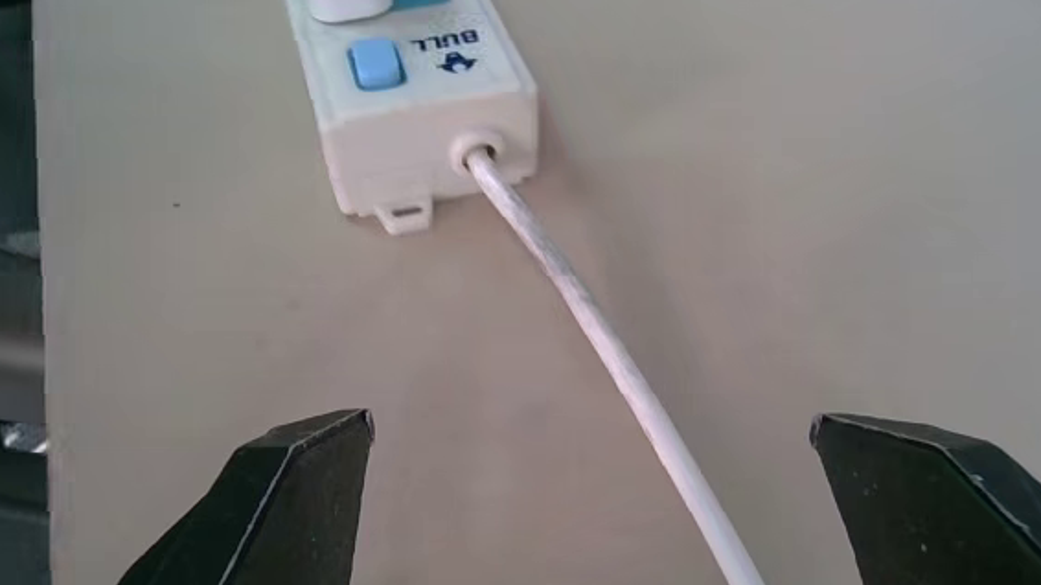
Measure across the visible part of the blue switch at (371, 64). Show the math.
Physical size ≈ 1.2 cm
Opposite edges: (352, 69), (399, 58)
Size in pixels = √((399 - 352)² + (69 - 58)²) = 48 px
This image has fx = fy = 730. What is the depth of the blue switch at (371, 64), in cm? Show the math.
Depth = focal length · physical size / size in pixels = 730 · 1.2 / 48 = 18.2 cm
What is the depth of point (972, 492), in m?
0.068
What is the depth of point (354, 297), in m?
0.194
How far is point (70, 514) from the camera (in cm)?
15.8
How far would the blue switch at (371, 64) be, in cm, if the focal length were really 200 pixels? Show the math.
Depth = focal length · physical size / size in pixels = 200 · 1.2 / 48 = 5.0 cm
